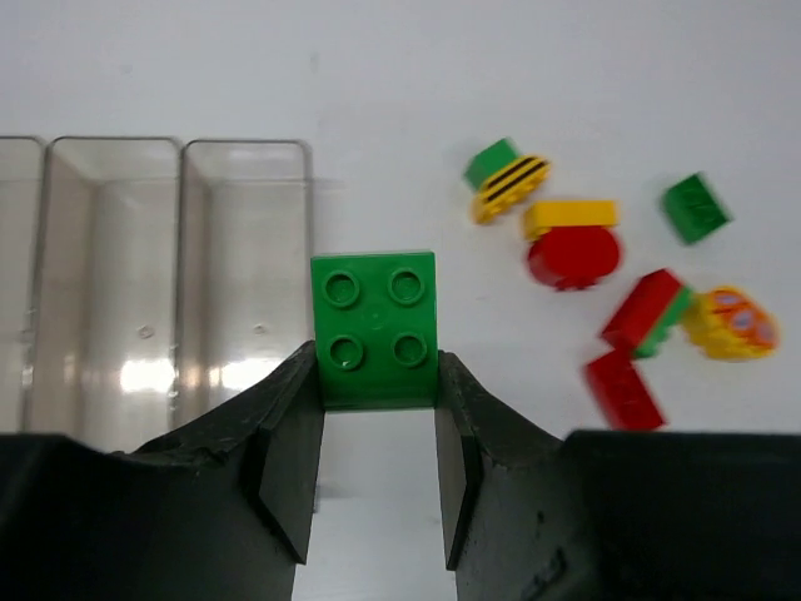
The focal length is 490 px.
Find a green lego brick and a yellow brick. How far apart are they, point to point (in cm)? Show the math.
Green lego brick: pixel (373, 299), depth ~ 12.6 cm
Yellow brick: pixel (546, 213), depth ~ 35.5 cm
Gap in the image plane ~ 13.0 cm
Depth gap = 35.5 - 12.6 = 22.9 cm
Total distance = sqrt(gap in the image plane**2 + depth gap**2) = sqrt(13.0**2 + 22.9**2) = 26.3 cm
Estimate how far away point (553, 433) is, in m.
0.358
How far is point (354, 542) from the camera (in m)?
0.330
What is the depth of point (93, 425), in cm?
32.3
